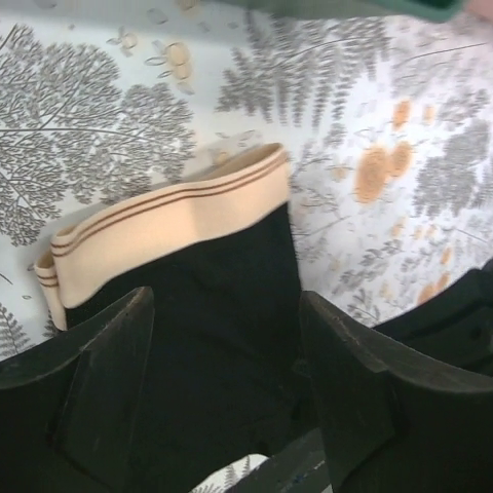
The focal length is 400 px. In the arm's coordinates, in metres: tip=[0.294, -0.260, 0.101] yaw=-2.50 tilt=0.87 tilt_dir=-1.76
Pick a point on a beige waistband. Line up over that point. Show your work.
Beige waistband: pixel (153, 225)
Going straight down, the gripper lands at: (140, 254)
Error right in the picture ≈ 0.008 m
Error up in the picture ≈ 0.014 m
Picture right, in the arm's axes = (cos(yaw), sin(yaw)) = (cos(-2.50), sin(-2.50)) = (-0.801, -0.598)
Picture up, in the arm's axes = (-sin(yaw), cos(yaw)) = (0.598, -0.801)
Move = error right × picture right + error up × picture up = 0.008 × (-0.801, -0.598) + 0.014 × (0.598, -0.801) = (0.002, -0.016) m
Goal = tip + move = (0.294, -0.260) + (0.002, -0.016) = (0.296, -0.276) m
Length of the move = √(0.002² + (-0.016)²) = 0.016 m
Lined up to begin with (within 0.02 m)? 0.016 < 0.02, so yes
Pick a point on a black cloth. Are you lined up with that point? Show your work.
Black cloth: pixel (224, 397)
Going straight down, the gripper lands at: (140, 254)
Error right in the picture ≈ 0.059 m
Error up in the picture ≈ -0.120 m
Picture right, in the arm's axes = (cos(yaw), sin(yaw)) = (cos(-2.50), sin(-2.50)) = (-0.801, -0.598)
Picture up, in the arm's axes = (-sin(yaw), cos(yaw)) = (0.598, -0.801)
Move = error right × picture right + error up × picture up = 0.059 × (-0.801, -0.598) + (-0.120) × (0.598, -0.801) = (-0.119, 0.061) m
Goal = tip + move = (0.294, -0.260) + (-0.119, 0.061) = (0.175, -0.199) m
Length of the move = √((-0.119)² + 0.061²) = 0.134 m
Lined up (within 0.02 m)? 0.134 ≥ 0.02, so no
